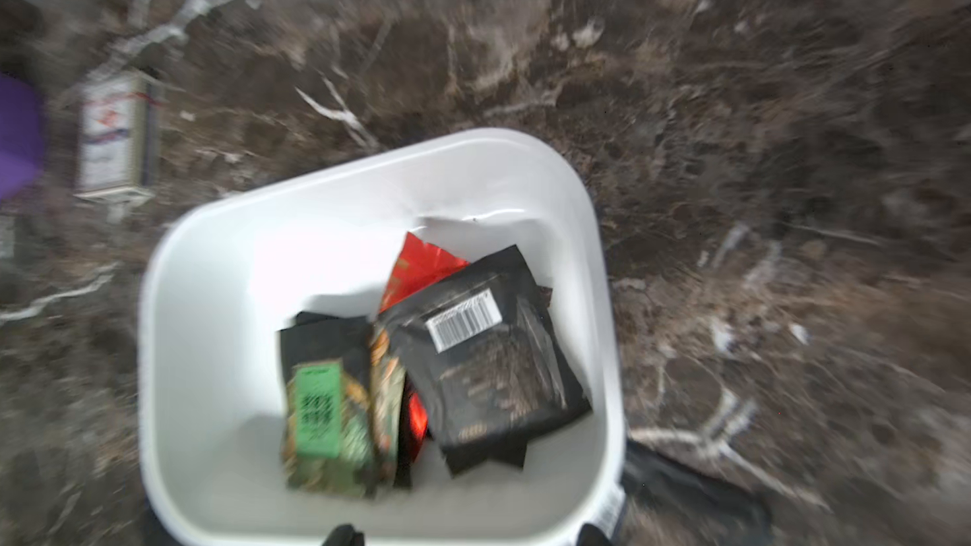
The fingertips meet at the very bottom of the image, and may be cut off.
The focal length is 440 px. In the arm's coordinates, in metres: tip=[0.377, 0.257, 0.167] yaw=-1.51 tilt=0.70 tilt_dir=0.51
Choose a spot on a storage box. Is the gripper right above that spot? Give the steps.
Storage box: pixel (222, 326)
Going straight down, the gripper lands at: (555, 439)
Offset right in the picture ≈ -0.200 m
Offset up in the picture ≈ 0.054 m
Picture right, in the arm's axes = (cos(yaw), sin(yaw)) = (cos(-1.51), sin(-1.51)) = (0.061, -0.998)
Picture up, in the arm's axes = (-sin(yaw), cos(yaw)) = (0.998, 0.061)
Move = offset right * picture right + offset up * picture up = -0.200 * (0.061, -0.998) + 0.054 * (0.998, 0.061) = (0.042, 0.203) m
Goal = tip + move = (0.377, 0.257) + (0.042, 0.203) = (0.419, 0.460) m
Length of the move = sqrt(0.042^2 + 0.203^2) = 0.207 m
Lined up (within 0.02 m)? 0.207 >= 0.02, so no
